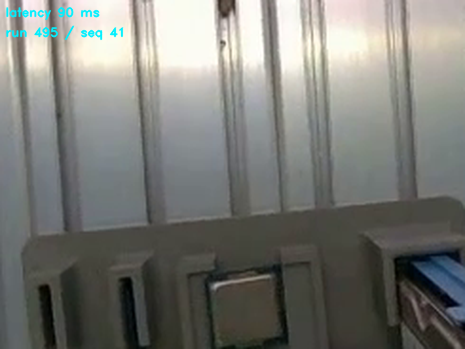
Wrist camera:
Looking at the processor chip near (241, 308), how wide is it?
about 3.1 centimeters

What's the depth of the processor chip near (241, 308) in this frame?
about 33.9 centimeters

